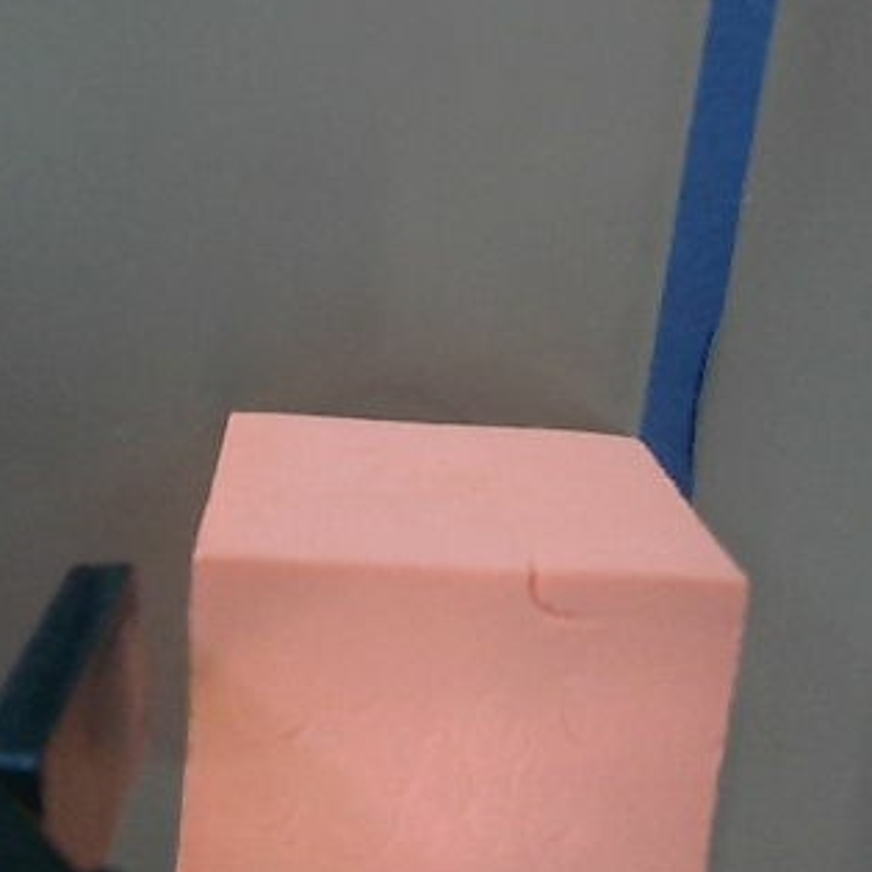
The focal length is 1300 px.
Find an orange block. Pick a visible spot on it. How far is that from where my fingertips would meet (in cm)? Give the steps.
Where the fingertips would meet: at (525, 598), depth ≈ 15.9 cm
Orange block: at (469, 632), depth ≈ 14.1 cm
Forward = object depth - fingertip depth = 14.1 - 15.9 = -1.8 cm
Right of the fingertips ≈ -0.7 cm
Down from the fingertips ≈ -0.1 cm
Straight-line distance = sqrt(forward^2 + right^2 + down^2) = sqrt((-1.8)^2 + (-0.7)^2 + (-0.1)^2) = 1.9 cm
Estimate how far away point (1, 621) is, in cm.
19.9
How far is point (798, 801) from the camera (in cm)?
21.5
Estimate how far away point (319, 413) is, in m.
0.20
